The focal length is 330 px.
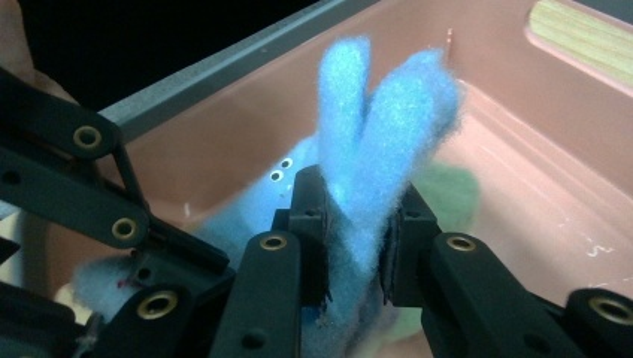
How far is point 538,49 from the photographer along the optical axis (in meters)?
0.174

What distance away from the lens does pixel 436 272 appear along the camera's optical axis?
0.066m

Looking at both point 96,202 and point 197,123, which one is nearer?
point 96,202

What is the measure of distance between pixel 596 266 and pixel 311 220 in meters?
0.167

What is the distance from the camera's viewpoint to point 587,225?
0.553 ft

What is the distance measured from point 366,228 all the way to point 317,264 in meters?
0.016

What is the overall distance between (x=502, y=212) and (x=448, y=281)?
0.477ft

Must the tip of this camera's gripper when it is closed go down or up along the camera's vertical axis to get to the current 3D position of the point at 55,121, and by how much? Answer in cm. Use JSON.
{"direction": "up", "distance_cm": 1.9}

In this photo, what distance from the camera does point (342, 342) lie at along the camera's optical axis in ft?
0.268

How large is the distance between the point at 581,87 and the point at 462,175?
73mm

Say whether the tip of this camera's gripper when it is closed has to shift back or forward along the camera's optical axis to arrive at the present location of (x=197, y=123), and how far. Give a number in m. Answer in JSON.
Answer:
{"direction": "forward", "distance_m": 0.062}

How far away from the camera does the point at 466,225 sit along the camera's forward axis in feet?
0.596

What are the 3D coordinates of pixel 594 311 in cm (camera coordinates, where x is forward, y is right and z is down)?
(5.3, 4.6, 2.2)

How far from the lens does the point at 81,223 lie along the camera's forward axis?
0.237 ft

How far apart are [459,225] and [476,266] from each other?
13.1 cm

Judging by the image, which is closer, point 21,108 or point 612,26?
point 21,108

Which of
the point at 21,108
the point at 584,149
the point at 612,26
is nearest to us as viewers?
the point at 21,108

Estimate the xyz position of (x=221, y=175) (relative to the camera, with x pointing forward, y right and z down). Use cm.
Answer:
(20.7, -6.0, -0.2)

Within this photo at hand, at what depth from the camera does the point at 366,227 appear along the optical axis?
0.083 metres

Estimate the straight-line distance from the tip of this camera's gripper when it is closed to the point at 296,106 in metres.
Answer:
0.102

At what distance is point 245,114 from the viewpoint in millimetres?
186

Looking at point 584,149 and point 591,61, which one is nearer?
point 591,61

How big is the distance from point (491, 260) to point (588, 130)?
161mm

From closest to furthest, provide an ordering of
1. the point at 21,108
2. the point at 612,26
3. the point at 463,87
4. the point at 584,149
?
1. the point at 21,108
2. the point at 612,26
3. the point at 584,149
4. the point at 463,87

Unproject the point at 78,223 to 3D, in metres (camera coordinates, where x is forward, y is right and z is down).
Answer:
(0.072, -0.053, 0.010)

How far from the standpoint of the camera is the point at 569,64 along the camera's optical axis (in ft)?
0.537

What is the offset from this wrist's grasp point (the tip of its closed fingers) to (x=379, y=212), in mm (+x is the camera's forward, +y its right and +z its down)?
(-32, 7, 2)
